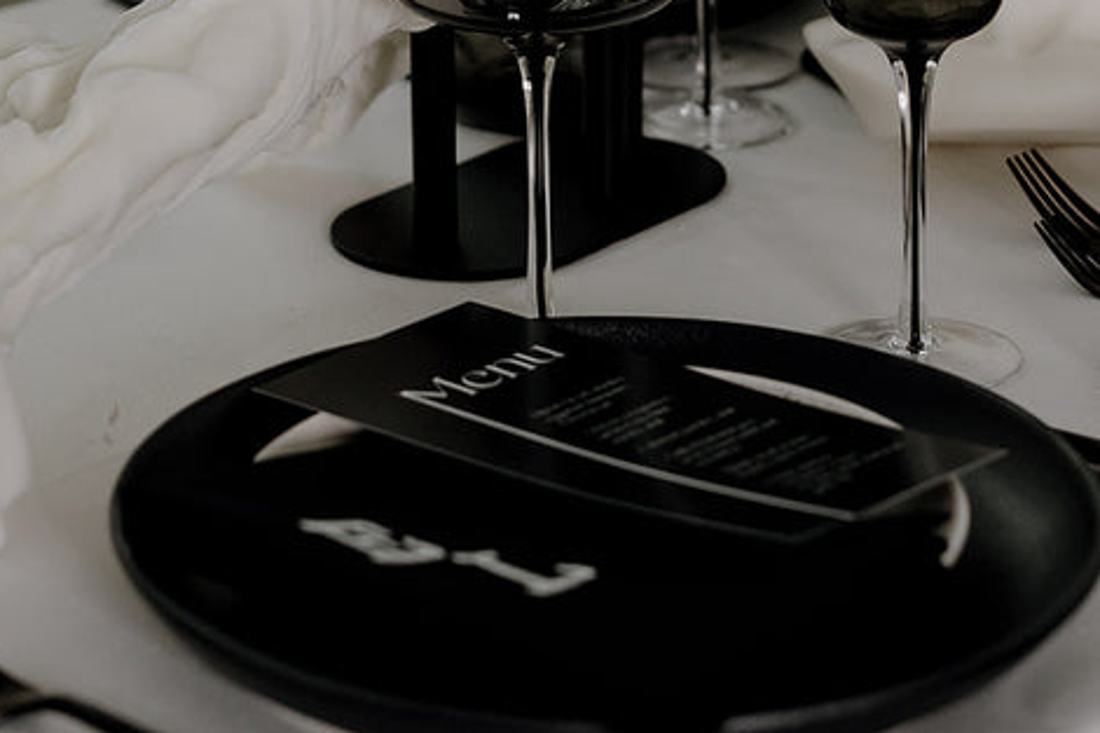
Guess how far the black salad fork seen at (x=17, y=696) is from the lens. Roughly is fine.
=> Around 100 centimeters.
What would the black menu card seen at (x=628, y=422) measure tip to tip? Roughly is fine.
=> It comes to about 19 centimeters.
